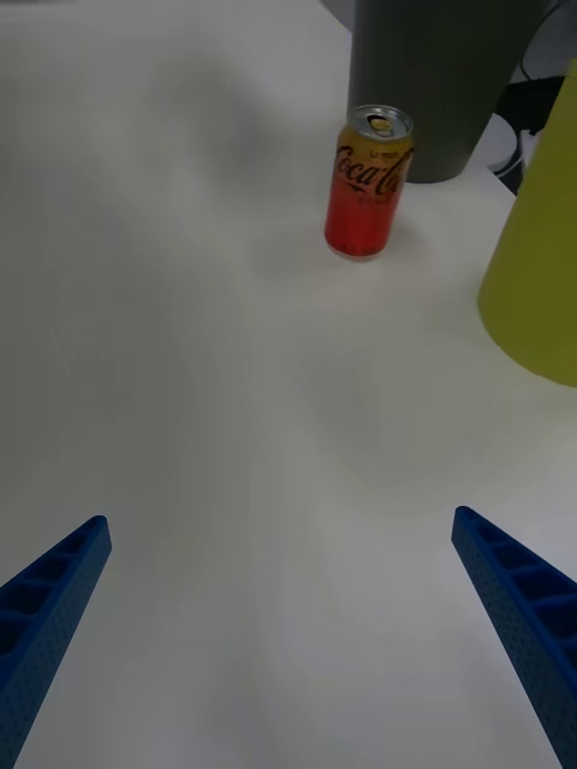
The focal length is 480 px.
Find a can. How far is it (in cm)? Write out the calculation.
Pixel: (373, 156)
Endpoints: (333, 171), (400, 191)
Size in pixels = sqrt((400 - 333)^2 + (191 - 171)^2) = 70 px
Actual size: about 6.1 cm
Distance from the camera = focal length * actual size / size in pixels = 480 * 6.1 / 70 = 41.8 cm
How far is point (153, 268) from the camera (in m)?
0.45
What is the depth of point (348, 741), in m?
0.25
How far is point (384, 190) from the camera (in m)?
0.41
